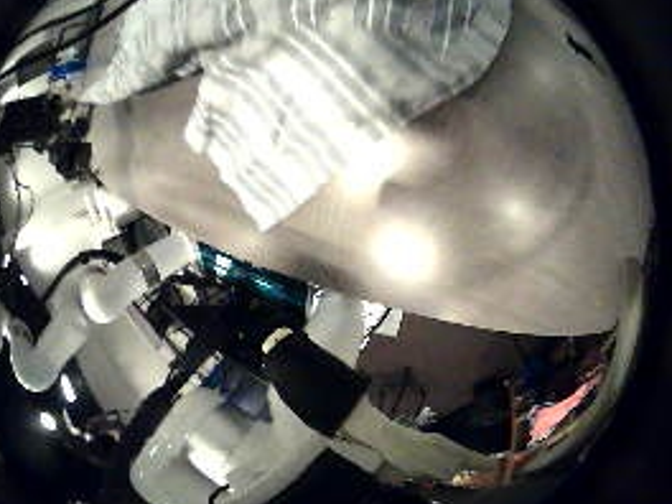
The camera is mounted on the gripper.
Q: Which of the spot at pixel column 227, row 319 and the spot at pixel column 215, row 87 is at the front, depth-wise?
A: the spot at pixel column 215, row 87
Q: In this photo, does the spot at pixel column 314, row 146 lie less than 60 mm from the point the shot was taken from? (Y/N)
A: N
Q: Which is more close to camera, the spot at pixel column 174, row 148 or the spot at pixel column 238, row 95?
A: the spot at pixel column 238, row 95
